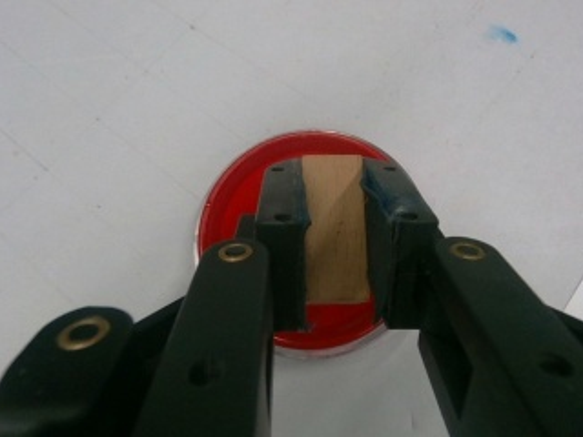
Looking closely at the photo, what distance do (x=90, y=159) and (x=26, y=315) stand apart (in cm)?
6.5

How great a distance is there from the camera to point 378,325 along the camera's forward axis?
12.1 cm

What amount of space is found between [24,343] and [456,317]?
153 mm

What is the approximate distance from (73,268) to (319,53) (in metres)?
0.133

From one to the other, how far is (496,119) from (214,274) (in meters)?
0.134

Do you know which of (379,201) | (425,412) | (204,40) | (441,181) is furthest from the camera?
(204,40)

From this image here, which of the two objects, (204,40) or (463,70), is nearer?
(463,70)

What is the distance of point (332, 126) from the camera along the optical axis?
0.526 ft

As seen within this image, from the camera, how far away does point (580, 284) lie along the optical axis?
0.427 feet

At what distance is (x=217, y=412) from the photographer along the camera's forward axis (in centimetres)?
4.6

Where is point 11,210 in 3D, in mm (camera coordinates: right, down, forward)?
(-114, -3, 166)

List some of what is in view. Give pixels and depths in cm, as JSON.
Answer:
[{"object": "wooden block", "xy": [334, 226], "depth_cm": 9.8}, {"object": "red dish", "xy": [234, 195], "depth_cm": 14.1}]

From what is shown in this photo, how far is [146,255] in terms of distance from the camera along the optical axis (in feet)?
0.502

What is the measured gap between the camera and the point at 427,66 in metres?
0.164

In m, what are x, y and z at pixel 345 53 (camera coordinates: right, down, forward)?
(0.023, -0.072, 0.170)

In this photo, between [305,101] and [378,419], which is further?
[305,101]

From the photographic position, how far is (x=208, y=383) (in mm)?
51

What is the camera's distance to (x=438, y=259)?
75 mm
